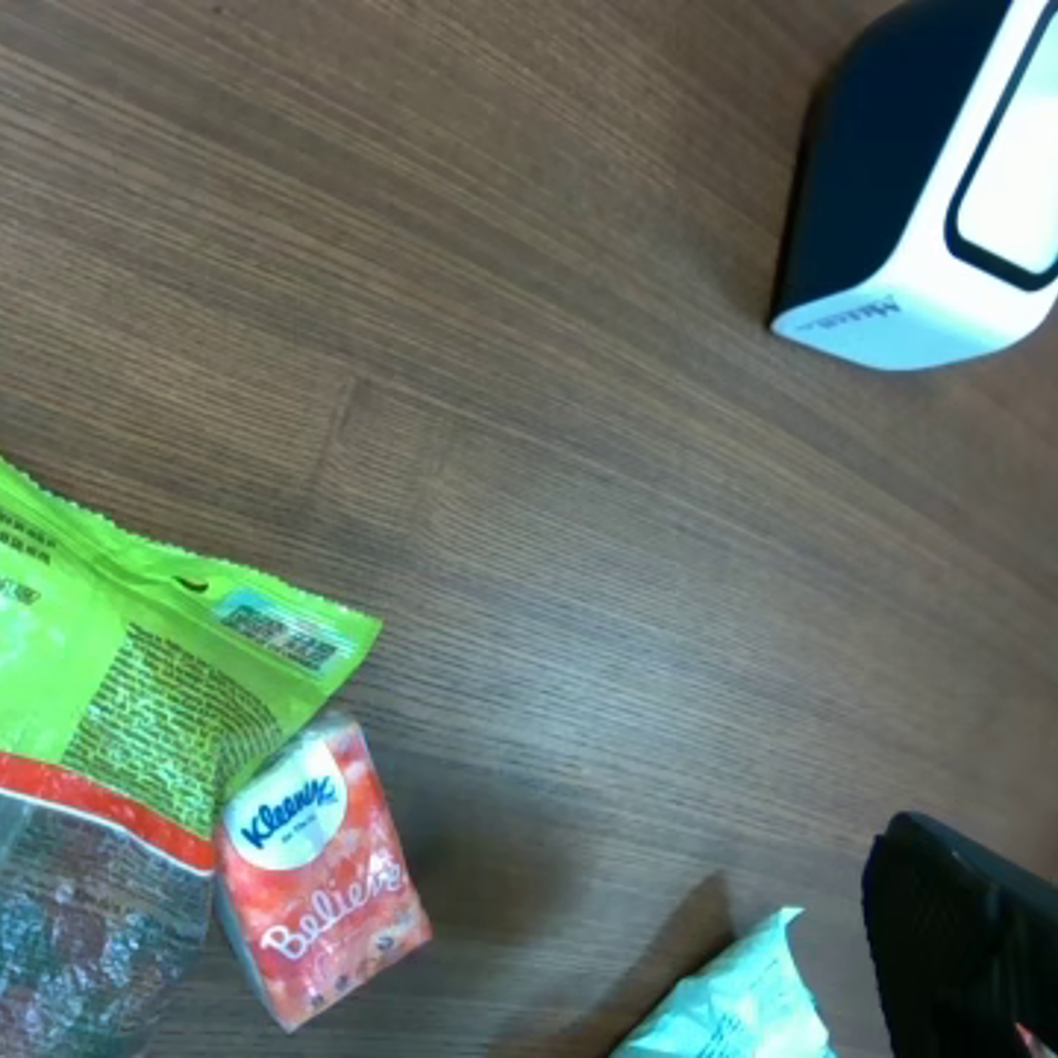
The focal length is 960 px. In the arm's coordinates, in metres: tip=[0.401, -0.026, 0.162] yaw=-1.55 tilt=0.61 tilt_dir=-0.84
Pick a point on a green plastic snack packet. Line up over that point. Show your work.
Green plastic snack packet: pixel (13, 677)
Going straight down, the gripper lands at: (111, 636)
Gap right in the picture ≈ -0.021 m
Gap up in the picture ≈ -0.009 m
Picture right, in the arm's axes = (cos(yaw), sin(yaw)) = (cos(-1.55), sin(-1.55)) = (0.021, -1.000)
Picture up, in the arm's axes = (-sin(yaw), cos(yaw)) = (1.000, 0.021)
Move = gap right × picture right + gap up × picture up = -0.021 × (0.021, -1.000) + (-0.009) × (1.000, 0.021) = (-0.009, 0.021) m
New position = tip + move = (0.401, -0.026) + (-0.009, 0.021) = (0.392, -0.005) m
Length of the move = √((-0.009)² + 0.021²) = 0.023 m
Lined up already (within 0.02 m)? 0.023 ≥ 0.02, so no
